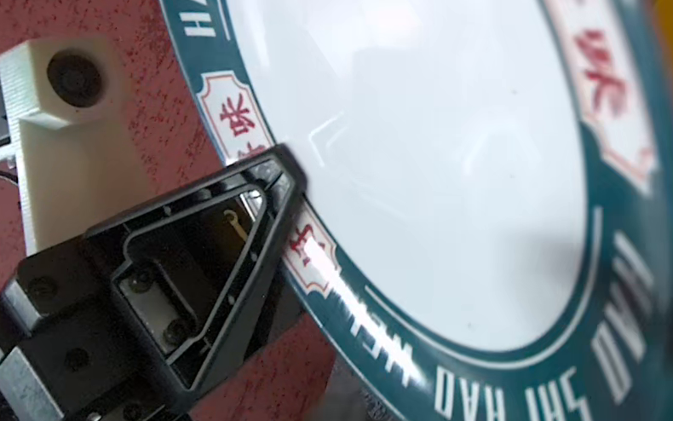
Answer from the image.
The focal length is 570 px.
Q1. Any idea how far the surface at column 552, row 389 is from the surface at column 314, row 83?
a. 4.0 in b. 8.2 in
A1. a

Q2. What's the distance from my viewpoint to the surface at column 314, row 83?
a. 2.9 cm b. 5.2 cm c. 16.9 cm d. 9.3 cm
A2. c

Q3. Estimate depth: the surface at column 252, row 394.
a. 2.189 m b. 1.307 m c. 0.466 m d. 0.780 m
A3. d

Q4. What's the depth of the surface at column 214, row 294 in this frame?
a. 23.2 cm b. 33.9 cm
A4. a

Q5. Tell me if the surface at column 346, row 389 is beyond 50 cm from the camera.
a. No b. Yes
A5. b

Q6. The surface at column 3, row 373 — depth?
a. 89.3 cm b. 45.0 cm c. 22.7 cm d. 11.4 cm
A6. c

